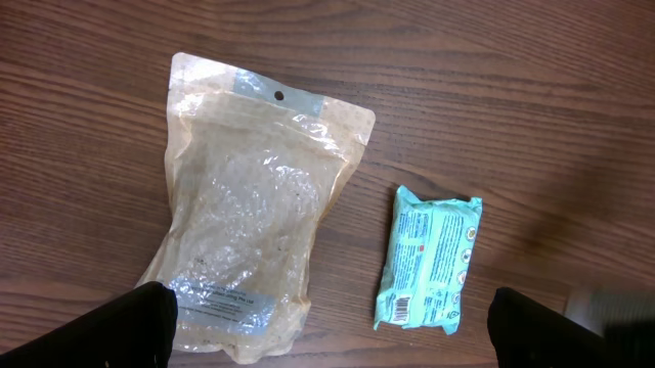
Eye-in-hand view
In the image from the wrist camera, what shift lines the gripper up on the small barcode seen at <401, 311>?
Right by 2.5 inches, down by 6.0 inches.

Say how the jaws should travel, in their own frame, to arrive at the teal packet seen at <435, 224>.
Right by 3.5 inches, down by 3.1 inches, forward by 6.4 inches.

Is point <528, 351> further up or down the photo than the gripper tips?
Down.

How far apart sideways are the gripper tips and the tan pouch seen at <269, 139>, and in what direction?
Left by 1.7 inches.

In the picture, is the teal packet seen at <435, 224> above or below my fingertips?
Above.

